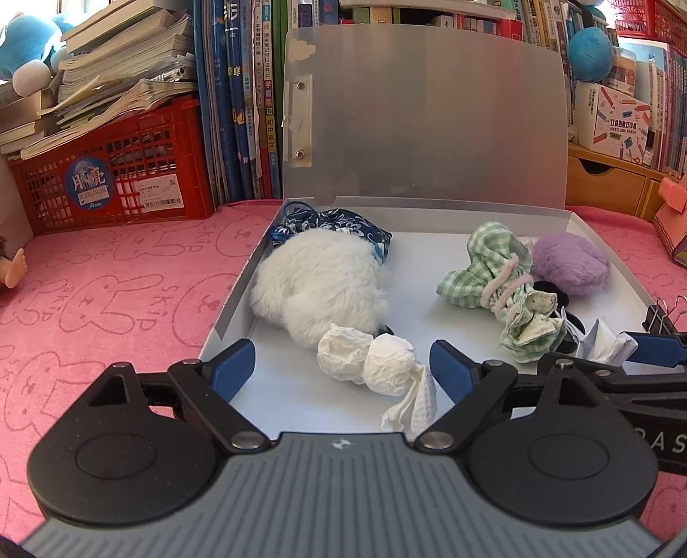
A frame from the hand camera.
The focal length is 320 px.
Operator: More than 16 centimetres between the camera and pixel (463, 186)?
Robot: yes
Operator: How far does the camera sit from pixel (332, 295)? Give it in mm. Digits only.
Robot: 169
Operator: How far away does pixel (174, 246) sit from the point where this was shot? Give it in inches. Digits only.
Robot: 11.7
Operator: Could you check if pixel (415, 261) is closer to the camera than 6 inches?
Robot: no
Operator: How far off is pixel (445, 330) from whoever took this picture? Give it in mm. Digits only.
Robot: 196
